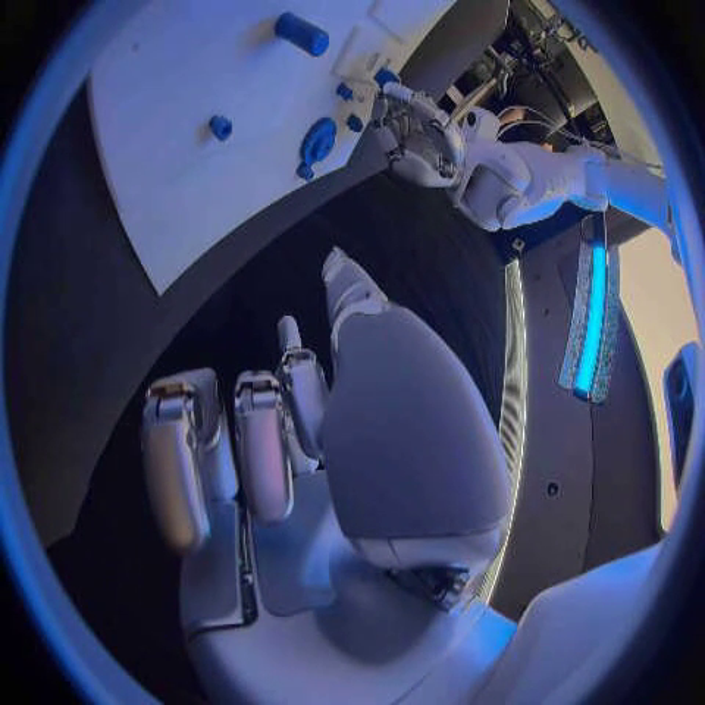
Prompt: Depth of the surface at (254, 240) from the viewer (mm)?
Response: ~295 mm

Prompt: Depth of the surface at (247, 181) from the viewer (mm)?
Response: ~172 mm

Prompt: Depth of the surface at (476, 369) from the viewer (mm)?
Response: ~1172 mm

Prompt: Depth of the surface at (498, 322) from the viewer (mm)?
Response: ~1579 mm

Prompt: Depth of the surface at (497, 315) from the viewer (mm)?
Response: ~1590 mm

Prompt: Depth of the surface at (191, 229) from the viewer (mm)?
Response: ~147 mm

